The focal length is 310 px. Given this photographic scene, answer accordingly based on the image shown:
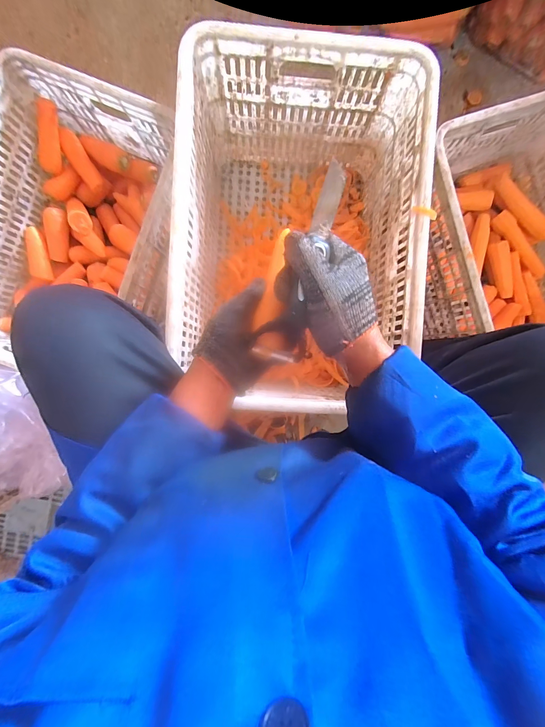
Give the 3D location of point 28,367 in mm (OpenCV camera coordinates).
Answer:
(-270, 4, 339)

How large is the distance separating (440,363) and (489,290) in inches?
20.26

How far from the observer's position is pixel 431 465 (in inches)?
10.97

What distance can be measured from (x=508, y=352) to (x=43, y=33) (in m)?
1.267

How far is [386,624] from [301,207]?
84.3 centimetres

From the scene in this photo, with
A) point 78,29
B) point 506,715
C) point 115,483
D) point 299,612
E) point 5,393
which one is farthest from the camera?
point 78,29

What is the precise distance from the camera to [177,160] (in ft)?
1.626

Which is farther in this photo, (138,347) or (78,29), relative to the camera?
(78,29)

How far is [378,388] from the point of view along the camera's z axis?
29.5cm

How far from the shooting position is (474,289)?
0.564 metres

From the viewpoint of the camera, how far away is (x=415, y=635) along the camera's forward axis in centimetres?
14.8

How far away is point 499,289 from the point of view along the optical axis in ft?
2.597

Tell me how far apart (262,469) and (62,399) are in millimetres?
241

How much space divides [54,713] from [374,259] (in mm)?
761

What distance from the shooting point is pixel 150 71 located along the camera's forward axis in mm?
804

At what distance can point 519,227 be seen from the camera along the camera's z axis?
2.500 feet

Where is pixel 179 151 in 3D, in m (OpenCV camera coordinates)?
(-0.151, -0.345, 0.497)

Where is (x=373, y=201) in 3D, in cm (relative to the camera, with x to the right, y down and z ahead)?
(24.4, -39.3, 74.2)

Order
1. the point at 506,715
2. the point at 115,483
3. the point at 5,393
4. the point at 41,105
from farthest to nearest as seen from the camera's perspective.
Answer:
the point at 41,105
the point at 5,393
the point at 115,483
the point at 506,715

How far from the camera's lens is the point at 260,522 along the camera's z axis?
0.226 meters

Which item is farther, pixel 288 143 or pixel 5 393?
pixel 288 143

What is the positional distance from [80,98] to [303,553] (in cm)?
84.1

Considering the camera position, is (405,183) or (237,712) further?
(405,183)
